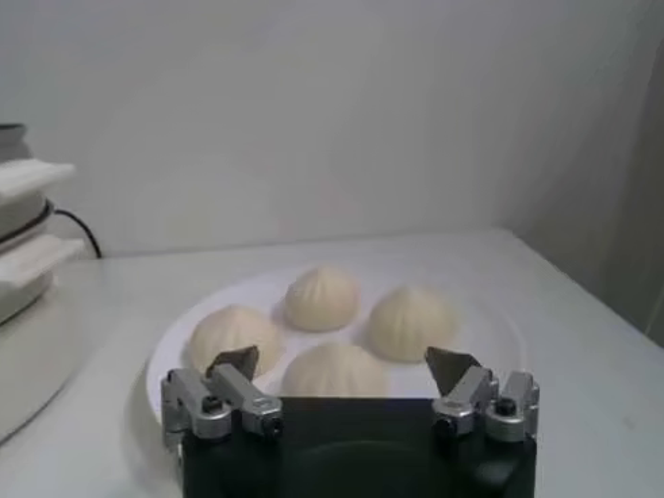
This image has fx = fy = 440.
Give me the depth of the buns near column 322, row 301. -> 44.4 centimetres
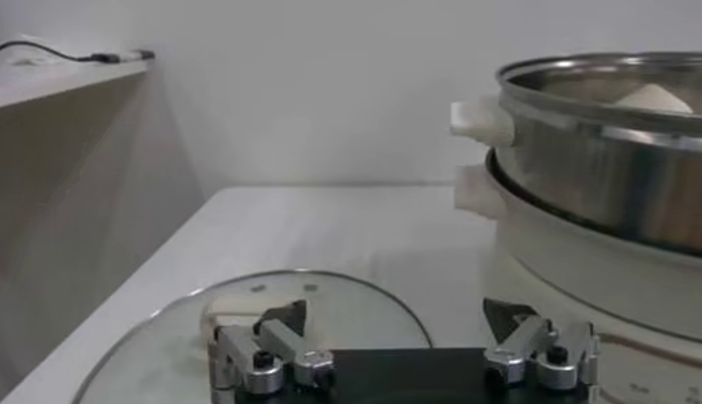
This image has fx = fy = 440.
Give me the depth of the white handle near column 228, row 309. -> 35.0 centimetres
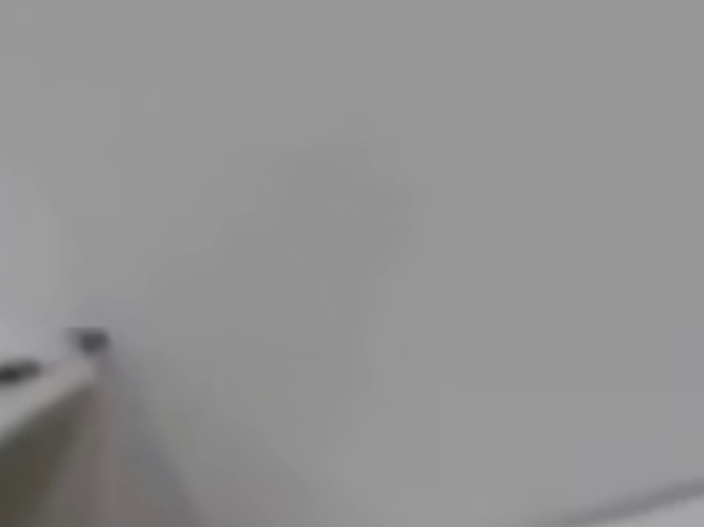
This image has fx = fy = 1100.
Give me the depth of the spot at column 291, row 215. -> 70.8 centimetres
